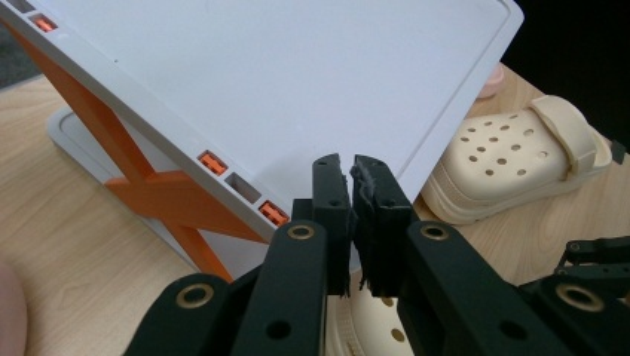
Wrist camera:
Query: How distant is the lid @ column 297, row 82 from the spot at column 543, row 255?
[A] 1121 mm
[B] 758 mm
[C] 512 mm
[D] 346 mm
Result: D
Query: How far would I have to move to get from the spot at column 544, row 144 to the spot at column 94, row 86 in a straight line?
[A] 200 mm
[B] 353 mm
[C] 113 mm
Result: B
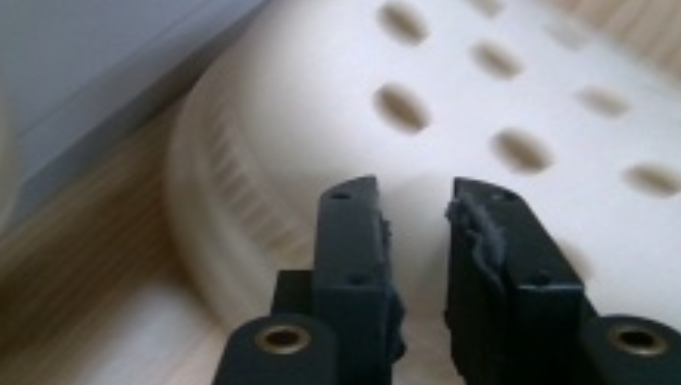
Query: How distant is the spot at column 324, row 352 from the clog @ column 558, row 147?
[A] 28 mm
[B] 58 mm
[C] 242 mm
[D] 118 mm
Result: B
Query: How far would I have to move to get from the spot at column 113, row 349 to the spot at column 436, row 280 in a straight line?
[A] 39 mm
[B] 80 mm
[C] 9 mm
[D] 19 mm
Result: B
